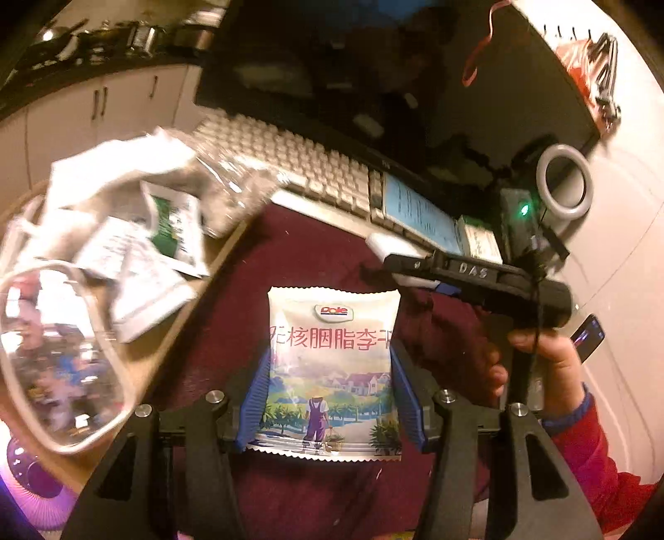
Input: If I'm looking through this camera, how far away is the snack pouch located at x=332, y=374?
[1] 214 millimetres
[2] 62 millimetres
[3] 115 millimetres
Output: 3
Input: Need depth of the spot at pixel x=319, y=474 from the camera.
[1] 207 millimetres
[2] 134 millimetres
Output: 2
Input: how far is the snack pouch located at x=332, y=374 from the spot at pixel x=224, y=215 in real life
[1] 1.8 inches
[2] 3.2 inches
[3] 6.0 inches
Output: 3
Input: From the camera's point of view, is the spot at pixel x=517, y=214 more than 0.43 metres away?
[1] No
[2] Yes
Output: 1
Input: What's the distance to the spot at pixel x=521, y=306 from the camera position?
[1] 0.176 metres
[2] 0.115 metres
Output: 1
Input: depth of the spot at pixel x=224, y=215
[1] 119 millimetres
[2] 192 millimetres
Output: 2
